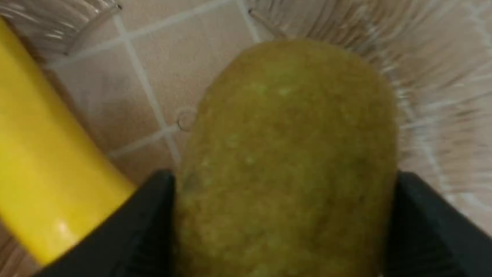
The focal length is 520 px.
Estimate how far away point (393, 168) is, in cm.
10.7
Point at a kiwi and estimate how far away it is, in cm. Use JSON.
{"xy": [286, 173], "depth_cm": 9.1}
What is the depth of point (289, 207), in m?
0.09
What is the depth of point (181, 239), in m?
0.10
